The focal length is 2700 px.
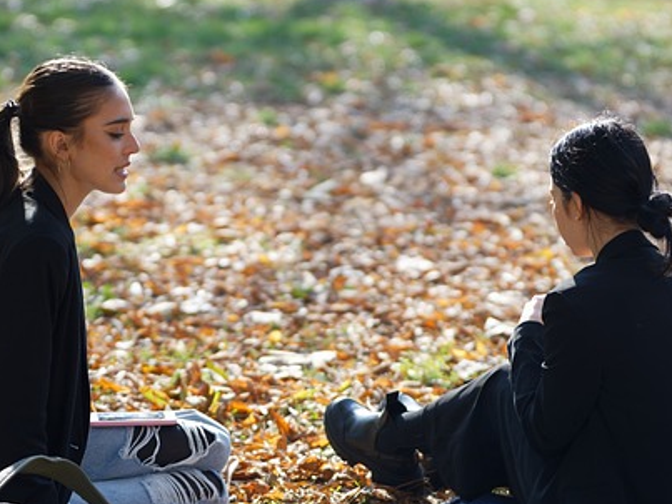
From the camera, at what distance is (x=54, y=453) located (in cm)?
685

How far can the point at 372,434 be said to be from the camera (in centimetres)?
894

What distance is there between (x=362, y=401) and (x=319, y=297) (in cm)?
236

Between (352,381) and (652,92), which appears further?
(652,92)

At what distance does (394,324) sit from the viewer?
40.8 feet

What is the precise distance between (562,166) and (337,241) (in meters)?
7.61

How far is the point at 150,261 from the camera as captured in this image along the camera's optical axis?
13.8 m

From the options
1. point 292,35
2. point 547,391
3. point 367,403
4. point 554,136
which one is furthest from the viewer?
point 292,35

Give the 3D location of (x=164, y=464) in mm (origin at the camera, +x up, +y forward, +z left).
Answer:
(-643, 8159, 519)

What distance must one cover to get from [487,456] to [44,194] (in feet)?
6.45

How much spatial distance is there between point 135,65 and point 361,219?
18.8 ft

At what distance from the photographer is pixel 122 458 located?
8042mm

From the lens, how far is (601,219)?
7.17 metres

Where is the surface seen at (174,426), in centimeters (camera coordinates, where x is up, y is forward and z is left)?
(-53, 819, 49)

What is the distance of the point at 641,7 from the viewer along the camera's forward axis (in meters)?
26.3

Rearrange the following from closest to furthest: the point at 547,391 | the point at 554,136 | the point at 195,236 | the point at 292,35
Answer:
the point at 547,391 → the point at 195,236 → the point at 554,136 → the point at 292,35

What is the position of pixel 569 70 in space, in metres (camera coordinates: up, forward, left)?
(1.47, 21.92, -1.90)

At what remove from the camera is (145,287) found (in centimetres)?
1311

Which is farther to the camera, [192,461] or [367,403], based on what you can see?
[367,403]

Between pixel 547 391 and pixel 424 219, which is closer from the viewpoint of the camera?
pixel 547 391

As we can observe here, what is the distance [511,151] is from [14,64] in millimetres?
4475

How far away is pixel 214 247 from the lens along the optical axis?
47.1 feet

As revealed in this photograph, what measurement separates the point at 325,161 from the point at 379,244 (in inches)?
113
